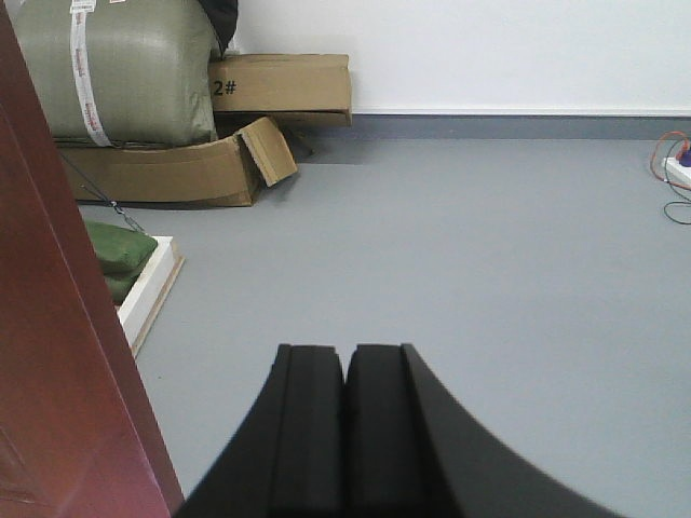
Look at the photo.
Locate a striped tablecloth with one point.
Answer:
Not in frame
Where in the image can you see a green sack?
Answer:
(120, 65)
